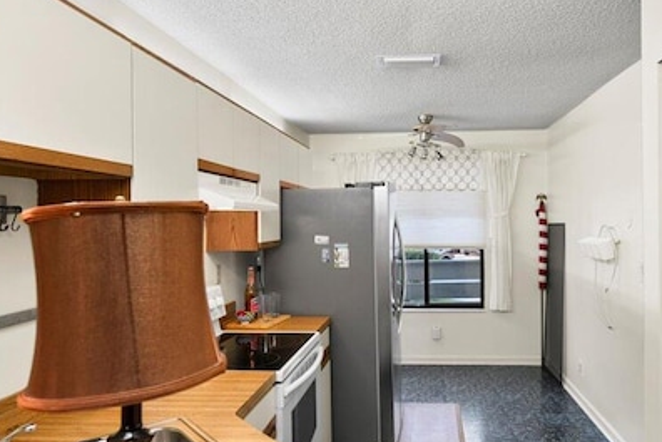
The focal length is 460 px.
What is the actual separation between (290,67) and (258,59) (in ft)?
0.70

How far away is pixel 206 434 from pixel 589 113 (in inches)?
137

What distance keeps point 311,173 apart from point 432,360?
2369 mm

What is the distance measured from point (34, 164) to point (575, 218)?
3679 millimetres

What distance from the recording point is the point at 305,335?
271 centimetres

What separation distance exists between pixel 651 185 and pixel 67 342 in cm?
180

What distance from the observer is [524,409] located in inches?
138

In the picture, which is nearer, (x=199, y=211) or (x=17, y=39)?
(x=199, y=211)

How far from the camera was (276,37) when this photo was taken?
2.57 meters

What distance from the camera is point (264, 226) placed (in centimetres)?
299

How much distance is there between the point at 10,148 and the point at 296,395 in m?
1.58

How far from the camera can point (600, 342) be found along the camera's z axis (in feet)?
10.3

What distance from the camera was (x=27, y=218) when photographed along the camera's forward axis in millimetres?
585

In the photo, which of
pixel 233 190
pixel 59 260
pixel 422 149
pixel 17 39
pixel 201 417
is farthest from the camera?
pixel 422 149

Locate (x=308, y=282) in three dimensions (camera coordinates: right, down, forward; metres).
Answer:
(-0.13, 0.44, 3.28)

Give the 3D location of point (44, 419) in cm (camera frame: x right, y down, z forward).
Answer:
(-96, 68, 172)

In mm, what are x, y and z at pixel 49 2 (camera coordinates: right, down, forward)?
(-724, -573, 1383)

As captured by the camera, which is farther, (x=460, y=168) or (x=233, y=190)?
(x=460, y=168)

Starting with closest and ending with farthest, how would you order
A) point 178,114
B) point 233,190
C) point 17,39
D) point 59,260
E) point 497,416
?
point 59,260 < point 17,39 < point 178,114 < point 233,190 < point 497,416

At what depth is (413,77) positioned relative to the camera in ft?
10.1

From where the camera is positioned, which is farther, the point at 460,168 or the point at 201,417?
the point at 460,168

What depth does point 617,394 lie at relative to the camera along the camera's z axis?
2.82 metres

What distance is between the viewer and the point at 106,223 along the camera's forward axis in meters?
0.58
